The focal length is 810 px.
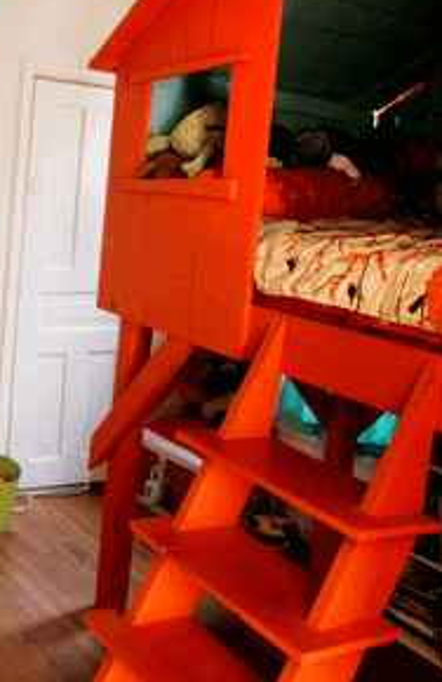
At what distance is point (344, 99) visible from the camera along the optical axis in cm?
333

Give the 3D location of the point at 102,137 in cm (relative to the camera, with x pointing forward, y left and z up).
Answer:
(387, 58, 99)

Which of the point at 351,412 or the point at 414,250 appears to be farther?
the point at 351,412

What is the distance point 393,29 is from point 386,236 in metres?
1.30

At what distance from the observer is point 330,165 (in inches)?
106

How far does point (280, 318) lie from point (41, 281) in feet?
6.51

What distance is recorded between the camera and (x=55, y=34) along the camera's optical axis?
3628mm

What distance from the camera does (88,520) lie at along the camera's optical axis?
3772 mm

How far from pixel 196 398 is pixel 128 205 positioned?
1.55 meters

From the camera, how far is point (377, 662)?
9.89 ft

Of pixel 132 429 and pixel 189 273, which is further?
pixel 132 429

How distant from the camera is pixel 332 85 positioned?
3195 mm

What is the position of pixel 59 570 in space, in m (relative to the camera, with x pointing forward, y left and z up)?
(3.25, 0.65, -0.92)

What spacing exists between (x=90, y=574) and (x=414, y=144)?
6.77ft

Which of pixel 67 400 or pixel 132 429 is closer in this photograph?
pixel 132 429

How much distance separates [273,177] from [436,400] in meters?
0.88

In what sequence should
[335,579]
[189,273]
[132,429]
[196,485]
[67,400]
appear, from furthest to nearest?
[67,400] > [132,429] > [189,273] > [196,485] > [335,579]

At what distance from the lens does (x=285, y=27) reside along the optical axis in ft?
9.18

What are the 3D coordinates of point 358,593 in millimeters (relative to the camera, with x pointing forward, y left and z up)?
(1703, -275, -510)

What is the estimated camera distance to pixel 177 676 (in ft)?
5.98

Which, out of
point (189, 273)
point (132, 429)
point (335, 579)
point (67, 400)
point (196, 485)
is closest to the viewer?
point (335, 579)

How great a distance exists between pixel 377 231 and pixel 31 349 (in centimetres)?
204

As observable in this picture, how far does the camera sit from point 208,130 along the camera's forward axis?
249cm
